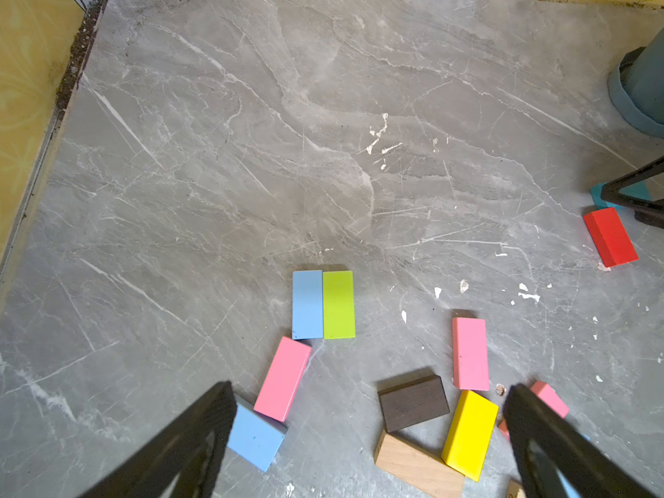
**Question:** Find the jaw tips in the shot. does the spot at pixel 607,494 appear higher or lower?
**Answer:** Lower.

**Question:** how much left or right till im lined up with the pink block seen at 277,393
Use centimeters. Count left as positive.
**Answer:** 7.6

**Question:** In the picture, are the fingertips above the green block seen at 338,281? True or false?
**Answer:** False.

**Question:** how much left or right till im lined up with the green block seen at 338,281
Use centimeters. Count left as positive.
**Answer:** 2.5

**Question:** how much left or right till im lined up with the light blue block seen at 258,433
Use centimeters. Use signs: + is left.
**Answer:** 8.9

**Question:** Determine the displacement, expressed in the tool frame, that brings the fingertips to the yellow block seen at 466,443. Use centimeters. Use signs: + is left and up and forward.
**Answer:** (-8.9, -17.0, 8.0)

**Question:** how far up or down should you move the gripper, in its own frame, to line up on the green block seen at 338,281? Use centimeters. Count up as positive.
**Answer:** -6.9

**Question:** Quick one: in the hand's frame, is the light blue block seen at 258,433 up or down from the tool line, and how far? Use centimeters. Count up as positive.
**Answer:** -15.3

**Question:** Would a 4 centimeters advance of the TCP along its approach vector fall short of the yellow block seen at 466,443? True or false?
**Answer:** True.

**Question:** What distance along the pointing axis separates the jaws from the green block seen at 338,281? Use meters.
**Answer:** 0.167

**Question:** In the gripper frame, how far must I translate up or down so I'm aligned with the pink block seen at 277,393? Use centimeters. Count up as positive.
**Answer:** -13.3

